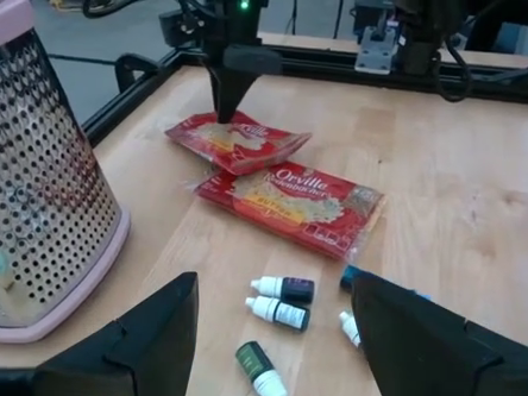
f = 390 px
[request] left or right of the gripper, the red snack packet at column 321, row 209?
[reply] right
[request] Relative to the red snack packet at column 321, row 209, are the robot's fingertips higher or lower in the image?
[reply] lower
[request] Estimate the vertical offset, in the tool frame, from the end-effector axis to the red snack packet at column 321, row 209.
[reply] 6.0 centimeters down
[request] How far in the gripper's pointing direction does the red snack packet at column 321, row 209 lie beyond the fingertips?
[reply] approx. 24.3 centimeters
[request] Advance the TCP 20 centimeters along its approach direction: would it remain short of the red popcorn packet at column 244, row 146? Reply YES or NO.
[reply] YES
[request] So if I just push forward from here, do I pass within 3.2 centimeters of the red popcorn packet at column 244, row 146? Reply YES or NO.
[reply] YES
